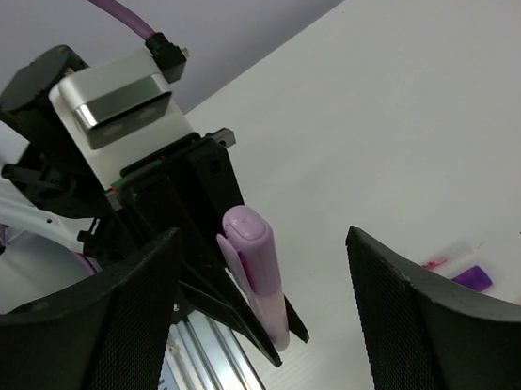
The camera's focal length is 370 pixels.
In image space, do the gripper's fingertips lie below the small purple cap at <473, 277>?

No.

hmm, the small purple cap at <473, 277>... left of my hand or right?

From what I can see, right.

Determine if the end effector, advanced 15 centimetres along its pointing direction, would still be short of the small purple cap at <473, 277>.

no

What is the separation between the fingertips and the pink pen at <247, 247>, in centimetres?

Approximately 1.4 centimetres.

